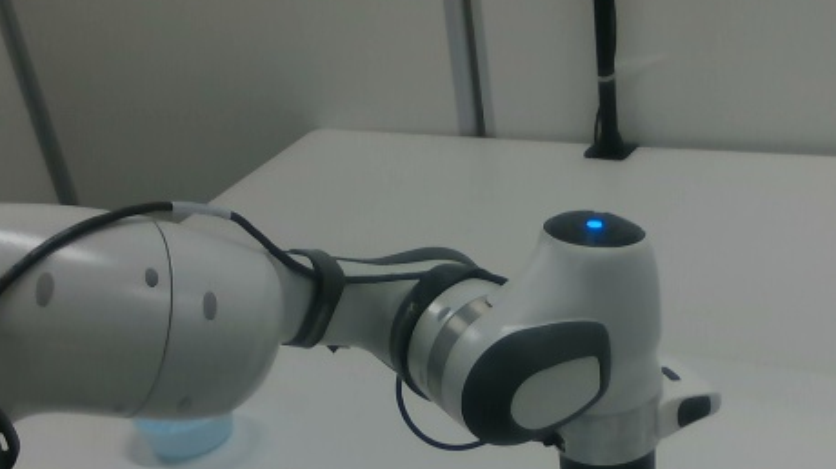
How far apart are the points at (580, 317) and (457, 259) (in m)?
0.121
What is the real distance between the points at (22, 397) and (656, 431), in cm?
45.5
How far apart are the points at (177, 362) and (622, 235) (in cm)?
31.4
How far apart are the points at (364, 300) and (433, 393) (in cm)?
8.3
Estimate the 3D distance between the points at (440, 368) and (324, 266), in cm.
10.4
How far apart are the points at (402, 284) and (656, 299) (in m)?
0.177
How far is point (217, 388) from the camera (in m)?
0.587
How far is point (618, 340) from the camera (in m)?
0.748
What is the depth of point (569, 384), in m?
0.721
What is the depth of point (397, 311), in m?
0.773
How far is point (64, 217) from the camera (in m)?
0.551
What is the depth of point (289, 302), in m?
0.719
